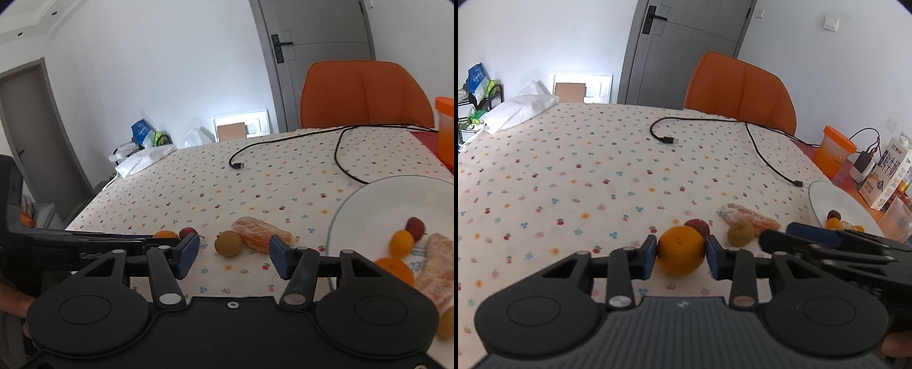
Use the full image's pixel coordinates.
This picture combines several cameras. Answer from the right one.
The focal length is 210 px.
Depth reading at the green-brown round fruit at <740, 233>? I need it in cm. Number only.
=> 19.7
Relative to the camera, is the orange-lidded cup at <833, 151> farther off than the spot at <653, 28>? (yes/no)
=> no
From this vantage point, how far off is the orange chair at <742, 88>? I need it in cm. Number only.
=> 69.7
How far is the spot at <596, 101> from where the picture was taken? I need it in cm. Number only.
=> 143.1
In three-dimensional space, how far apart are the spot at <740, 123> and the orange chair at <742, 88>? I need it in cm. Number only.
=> 27.7
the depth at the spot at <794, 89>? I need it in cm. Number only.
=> 100.9
